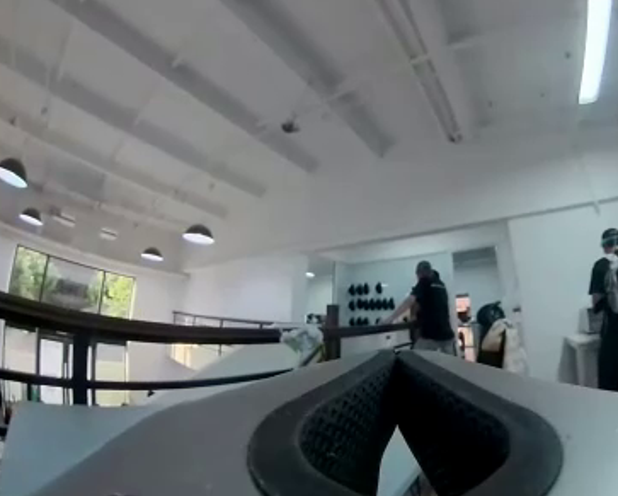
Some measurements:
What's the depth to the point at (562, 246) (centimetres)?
It's about 189.6 centimetres away.
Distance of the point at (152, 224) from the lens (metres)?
Somewhere near 6.368 metres.
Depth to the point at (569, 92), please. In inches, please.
64.8 inches.
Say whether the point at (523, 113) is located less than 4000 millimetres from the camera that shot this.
yes
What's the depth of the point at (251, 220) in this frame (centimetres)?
It's roughly 557.6 centimetres from the lens.
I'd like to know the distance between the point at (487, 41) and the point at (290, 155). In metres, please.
About 3.232 metres, straight-line.
